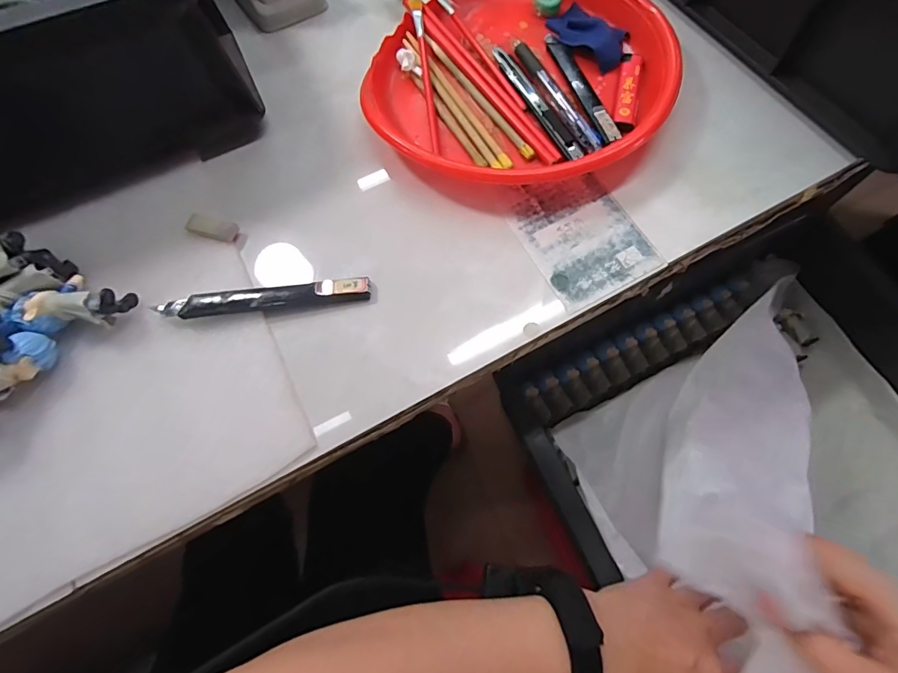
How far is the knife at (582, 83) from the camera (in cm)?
36.6
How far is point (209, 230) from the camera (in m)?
0.318
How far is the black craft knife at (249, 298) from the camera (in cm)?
29.7
